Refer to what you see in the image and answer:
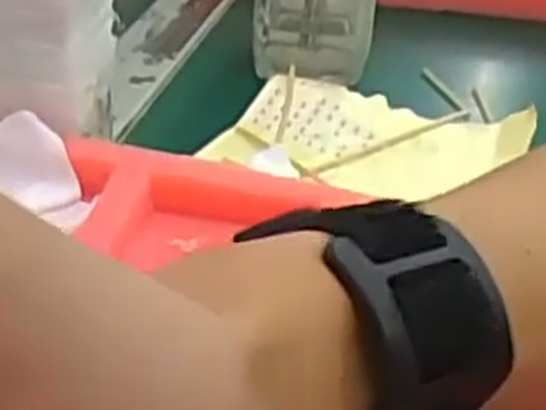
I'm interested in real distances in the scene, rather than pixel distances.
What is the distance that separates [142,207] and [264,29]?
189mm

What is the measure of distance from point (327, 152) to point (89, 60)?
0.122 m

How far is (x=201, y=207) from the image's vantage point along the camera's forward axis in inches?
14.08

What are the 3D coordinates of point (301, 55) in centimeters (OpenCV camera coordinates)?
(1.5, -7.8, 51.8)

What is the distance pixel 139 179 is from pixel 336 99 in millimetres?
143

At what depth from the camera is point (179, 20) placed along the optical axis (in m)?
0.560

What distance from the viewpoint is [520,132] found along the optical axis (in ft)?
1.512

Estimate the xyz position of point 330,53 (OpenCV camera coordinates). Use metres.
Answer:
(0.029, -0.079, 0.518)

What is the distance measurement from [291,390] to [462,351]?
0.039 m

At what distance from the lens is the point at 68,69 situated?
0.367m

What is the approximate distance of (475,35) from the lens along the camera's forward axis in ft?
1.922

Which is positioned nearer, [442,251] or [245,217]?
[442,251]

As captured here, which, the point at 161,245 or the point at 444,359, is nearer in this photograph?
the point at 444,359

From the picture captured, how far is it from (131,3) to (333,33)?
325 millimetres

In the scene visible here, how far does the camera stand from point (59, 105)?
1.224 feet

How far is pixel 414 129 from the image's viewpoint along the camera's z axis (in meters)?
0.462

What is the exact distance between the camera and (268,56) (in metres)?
0.514

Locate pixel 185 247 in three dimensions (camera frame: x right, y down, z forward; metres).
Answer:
(-0.031, 0.015, 0.347)

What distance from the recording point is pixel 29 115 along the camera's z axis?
14.40 inches

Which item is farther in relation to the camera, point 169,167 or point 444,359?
point 169,167

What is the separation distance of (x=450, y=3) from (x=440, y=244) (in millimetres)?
448
